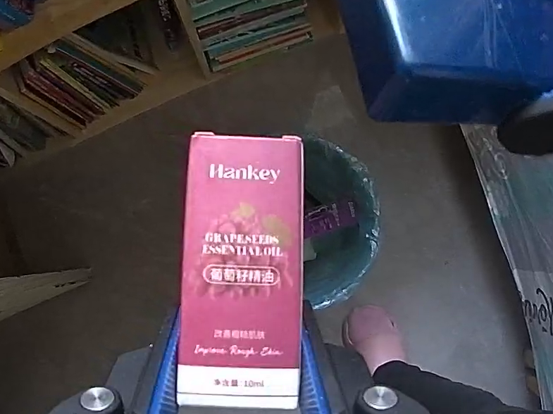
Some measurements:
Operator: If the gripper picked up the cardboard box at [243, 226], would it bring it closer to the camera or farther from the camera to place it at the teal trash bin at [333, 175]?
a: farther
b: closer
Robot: a
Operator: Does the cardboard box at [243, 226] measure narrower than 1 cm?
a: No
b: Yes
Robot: a
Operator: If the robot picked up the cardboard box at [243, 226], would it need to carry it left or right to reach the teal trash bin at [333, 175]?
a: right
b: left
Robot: a
